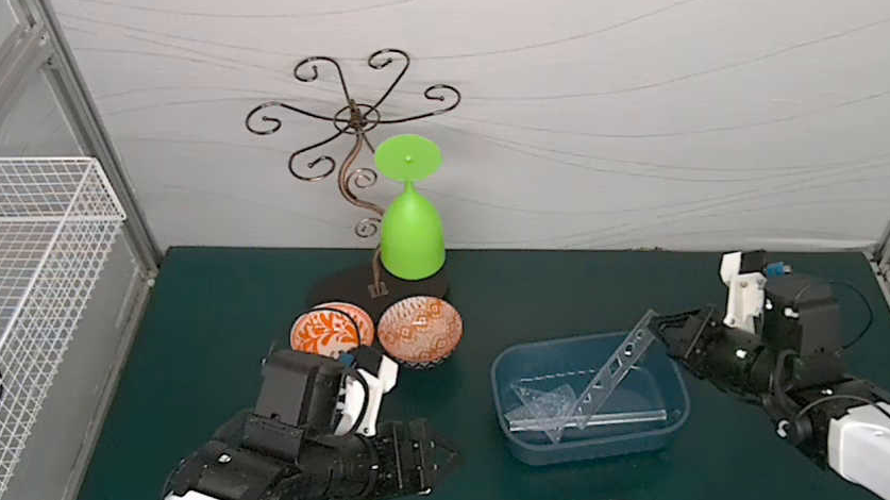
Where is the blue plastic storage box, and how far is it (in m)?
(590, 396), 0.910 m
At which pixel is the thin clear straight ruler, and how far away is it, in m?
(553, 420), 1.024 m
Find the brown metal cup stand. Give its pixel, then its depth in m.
(370, 283), 1.155 m
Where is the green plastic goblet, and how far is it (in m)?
(412, 233), 0.931 m
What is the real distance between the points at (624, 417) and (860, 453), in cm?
43.4
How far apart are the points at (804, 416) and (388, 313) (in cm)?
60.4
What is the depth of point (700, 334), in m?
0.782
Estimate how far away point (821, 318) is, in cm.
68.3
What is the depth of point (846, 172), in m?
1.158
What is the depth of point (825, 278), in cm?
122.3
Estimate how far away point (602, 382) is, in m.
0.907
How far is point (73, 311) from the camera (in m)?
0.731
